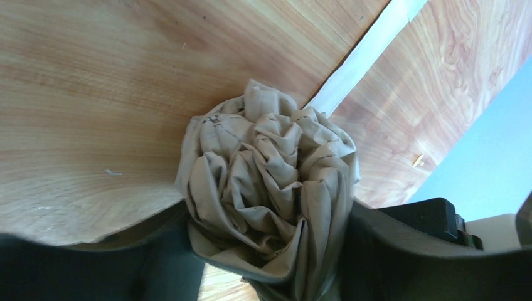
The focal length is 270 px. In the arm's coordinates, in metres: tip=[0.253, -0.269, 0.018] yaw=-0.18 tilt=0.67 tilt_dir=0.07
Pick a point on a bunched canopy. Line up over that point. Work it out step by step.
Bunched canopy: pixel (269, 182)
Spot straight below the gripper: (248, 164)
Gap right in the image ≈ -0.022 m (as if seen from straight overhead; perspective puts the point's pixel right of the landing spot)
Gap up in the image ≈ 0.045 m (as if seen from straight overhead; perspective puts the point's pixel below the landing spot)
Image right, in the arm's axes = (cos(yaw), sin(yaw)) = (cos(-0.18), sin(-0.18)) = (0.984, -0.179)
Image up, in the arm's axes = (-sin(yaw), cos(yaw)) = (0.179, 0.984)
Move = gap right × image right + gap up × image up = -0.022 × (0.984, -0.179) + 0.045 × (0.179, 0.984) = (-0.014, 0.048) m
Goal = tip + move = (0.253, -0.269) + (-0.014, 0.048) = (0.239, -0.221) m
Length of the move = √((-0.014)² + 0.048²) = 0.050 m
Lined up before moving (within 0.02 m)? 0.050 ≥ 0.02, so no
